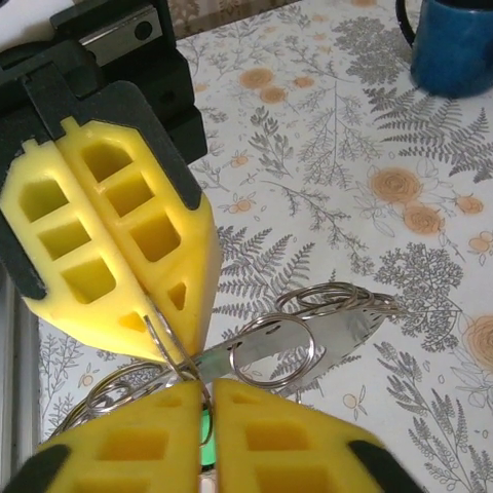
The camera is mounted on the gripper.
> You're looking through the wrist camera. How would you move to aim straight at the blue mug at pixel <464, 41> in cm? Number only. Use signs: + is right and up.
[22.6, 8.7]
> In the approach direction, what's the distance between the fingertips and the blue mug at pixel <464, 41> in cm? Number only.
31.1
